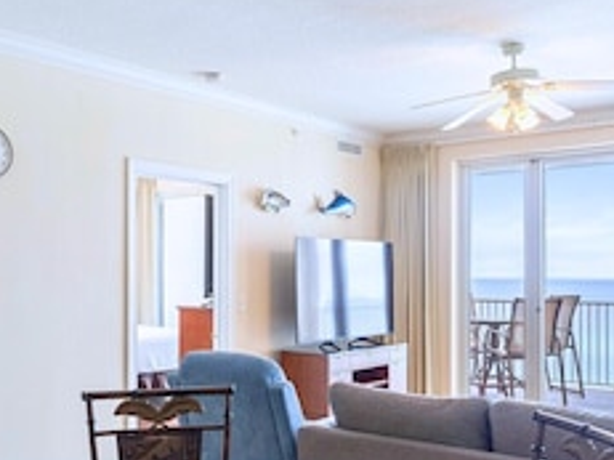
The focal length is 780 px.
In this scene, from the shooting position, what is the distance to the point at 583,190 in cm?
633

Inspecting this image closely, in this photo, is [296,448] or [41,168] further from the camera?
[41,168]

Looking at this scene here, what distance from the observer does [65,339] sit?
426 cm

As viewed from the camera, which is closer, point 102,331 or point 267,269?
point 102,331

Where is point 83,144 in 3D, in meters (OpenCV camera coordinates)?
(-1.29, -0.48, 4.43)

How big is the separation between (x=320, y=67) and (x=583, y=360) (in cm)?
394

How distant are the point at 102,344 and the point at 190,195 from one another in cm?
322

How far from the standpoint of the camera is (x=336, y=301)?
20.1 feet

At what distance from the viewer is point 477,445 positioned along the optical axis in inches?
111

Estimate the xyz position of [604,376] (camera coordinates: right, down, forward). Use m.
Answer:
(2.62, 1.32, 7.06)

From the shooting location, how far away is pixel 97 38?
4134mm

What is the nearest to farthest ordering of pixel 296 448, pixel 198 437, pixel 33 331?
pixel 198 437
pixel 296 448
pixel 33 331

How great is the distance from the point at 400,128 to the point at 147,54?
2948 millimetres

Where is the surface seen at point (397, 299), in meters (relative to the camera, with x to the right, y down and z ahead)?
(0.79, 0.63, 6.98)

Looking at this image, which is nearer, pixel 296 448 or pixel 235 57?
pixel 296 448

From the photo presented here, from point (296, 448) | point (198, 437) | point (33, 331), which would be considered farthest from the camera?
point (33, 331)

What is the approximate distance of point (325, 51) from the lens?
4432mm

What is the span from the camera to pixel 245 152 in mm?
5638

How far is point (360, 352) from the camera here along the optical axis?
20.0 feet

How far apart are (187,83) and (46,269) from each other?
5.18 feet

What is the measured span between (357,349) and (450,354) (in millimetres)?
1003

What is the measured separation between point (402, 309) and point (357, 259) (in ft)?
2.80

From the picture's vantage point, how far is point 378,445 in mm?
2981
